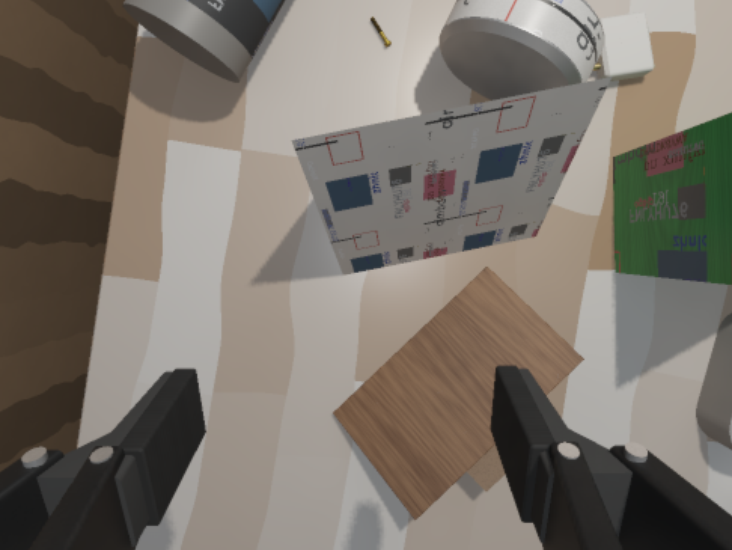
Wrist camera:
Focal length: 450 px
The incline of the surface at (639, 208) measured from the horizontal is 90 degrees.
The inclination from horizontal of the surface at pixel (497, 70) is 90 degrees.
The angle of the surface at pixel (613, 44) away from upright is 89 degrees.
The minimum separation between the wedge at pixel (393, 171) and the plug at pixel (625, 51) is 5.6 centimetres.
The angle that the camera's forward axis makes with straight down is 4 degrees.
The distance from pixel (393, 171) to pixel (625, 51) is 19.0 centimetres.
